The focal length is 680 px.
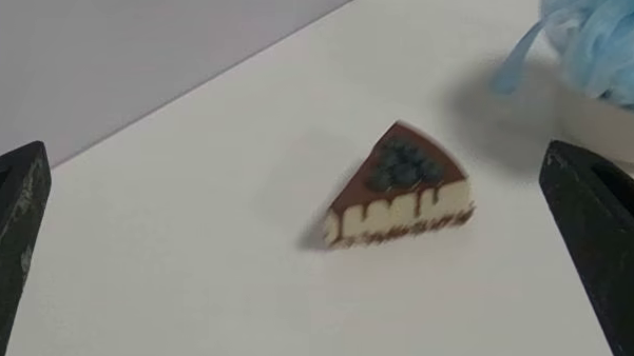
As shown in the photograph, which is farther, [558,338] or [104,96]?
[104,96]

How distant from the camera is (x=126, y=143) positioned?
53.9cm

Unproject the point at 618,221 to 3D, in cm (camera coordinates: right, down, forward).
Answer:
(4.3, 0.6, 10.4)

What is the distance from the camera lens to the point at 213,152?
52.6 cm

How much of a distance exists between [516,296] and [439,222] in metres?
0.069

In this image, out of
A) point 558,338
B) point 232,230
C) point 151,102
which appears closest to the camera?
point 558,338

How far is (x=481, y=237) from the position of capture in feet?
1.515

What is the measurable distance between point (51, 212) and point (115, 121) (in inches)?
3.65

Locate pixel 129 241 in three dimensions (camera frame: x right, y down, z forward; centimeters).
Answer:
(-13.4, 4.5, 47.1)

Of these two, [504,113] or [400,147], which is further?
[504,113]

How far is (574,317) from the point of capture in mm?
421

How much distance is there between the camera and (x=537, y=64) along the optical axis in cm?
57.7

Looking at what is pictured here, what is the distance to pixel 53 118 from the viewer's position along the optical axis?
0.498 metres

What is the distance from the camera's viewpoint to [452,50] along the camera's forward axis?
23.42 inches

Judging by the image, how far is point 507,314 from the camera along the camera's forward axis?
16.71 inches

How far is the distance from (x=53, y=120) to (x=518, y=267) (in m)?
0.345

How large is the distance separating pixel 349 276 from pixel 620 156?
0.686 feet

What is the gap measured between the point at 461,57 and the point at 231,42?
0.194 metres

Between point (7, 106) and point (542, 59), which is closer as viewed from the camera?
point (7, 106)

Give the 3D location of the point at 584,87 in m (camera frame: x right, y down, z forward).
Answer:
(0.174, -0.059, 0.469)

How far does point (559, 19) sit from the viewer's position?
477 millimetres

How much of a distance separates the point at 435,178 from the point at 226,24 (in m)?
0.231

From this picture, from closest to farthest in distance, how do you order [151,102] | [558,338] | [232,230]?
[558,338] → [232,230] → [151,102]
